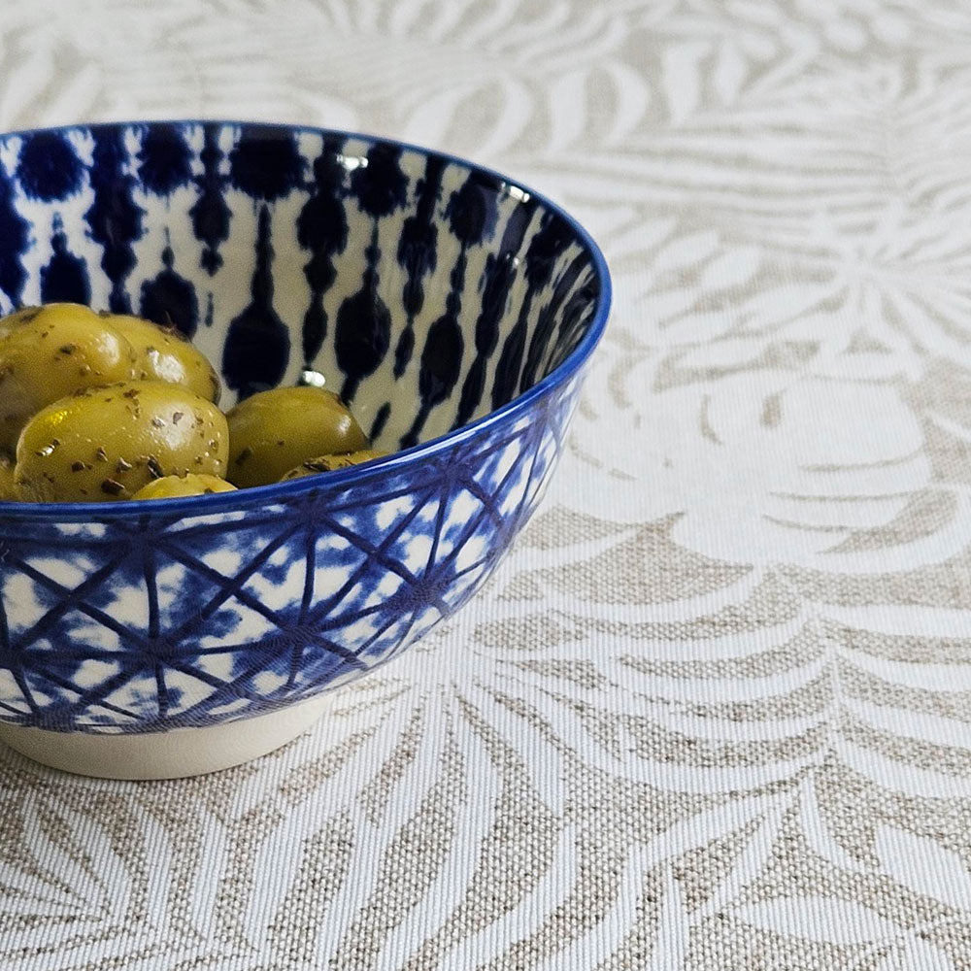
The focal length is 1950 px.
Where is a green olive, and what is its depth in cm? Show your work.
Location: (117, 443)
Edges: (16, 462), (224, 421)
Span in pixels = √((224 - 16)² + (462 - 421)²) = 212 px
Physical span ≈ 2.7 cm
Distance from the camera = focal length · physical span / span in pixels = 1950 · 2.7 / 212 = 24.8 cm
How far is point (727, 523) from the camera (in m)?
0.318
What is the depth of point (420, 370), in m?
0.309
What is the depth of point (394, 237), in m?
0.307
